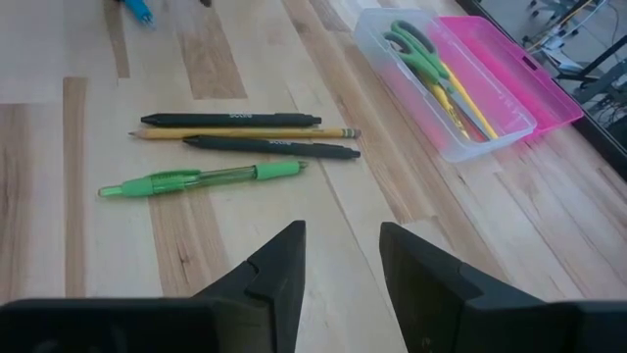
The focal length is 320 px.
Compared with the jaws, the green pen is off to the left.
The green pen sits 22cm from the camera.
